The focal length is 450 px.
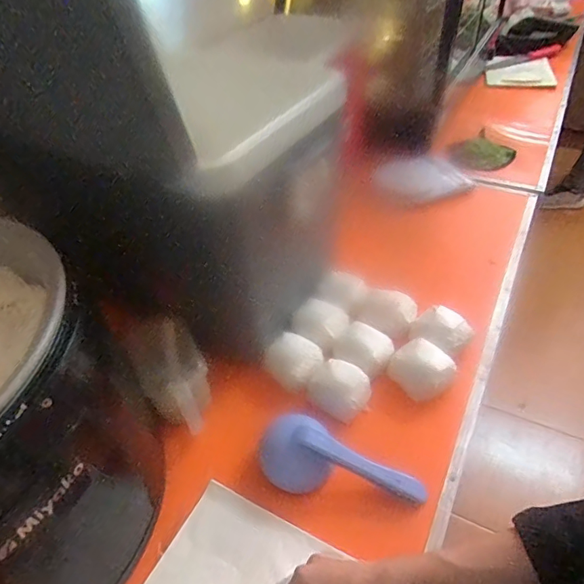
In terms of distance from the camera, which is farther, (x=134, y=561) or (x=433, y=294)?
(x=433, y=294)

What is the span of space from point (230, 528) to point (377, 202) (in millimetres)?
816

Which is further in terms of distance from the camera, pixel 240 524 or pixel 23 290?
pixel 240 524

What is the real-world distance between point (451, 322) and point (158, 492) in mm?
464

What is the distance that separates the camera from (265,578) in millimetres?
488

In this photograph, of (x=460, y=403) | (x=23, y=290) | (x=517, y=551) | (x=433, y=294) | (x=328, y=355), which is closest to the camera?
(x=517, y=551)

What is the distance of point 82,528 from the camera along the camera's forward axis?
49.5 cm

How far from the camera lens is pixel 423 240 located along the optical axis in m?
1.216

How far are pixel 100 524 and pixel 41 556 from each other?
0.061 meters

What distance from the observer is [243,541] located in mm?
523

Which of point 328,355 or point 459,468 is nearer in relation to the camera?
point 459,468

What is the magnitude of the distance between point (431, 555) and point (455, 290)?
1.065m

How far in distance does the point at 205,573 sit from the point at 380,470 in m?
0.228

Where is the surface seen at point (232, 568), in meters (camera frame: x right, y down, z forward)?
(-0.066, 0.307, 0.505)

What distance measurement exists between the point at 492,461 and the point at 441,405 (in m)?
1.004

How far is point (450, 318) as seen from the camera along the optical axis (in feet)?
2.235

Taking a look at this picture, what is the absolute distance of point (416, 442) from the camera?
0.649 metres

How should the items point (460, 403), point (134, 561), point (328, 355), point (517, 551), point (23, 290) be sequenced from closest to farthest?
point (517, 551) < point (23, 290) < point (134, 561) < point (460, 403) < point (328, 355)

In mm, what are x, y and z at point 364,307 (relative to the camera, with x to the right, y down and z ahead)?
(118, 25, 743)

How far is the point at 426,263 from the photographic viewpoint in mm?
1291

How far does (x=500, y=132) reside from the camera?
1204 mm

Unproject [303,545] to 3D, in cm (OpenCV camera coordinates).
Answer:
(1.2, 28.3, 50.8)

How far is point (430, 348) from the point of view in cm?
64.8
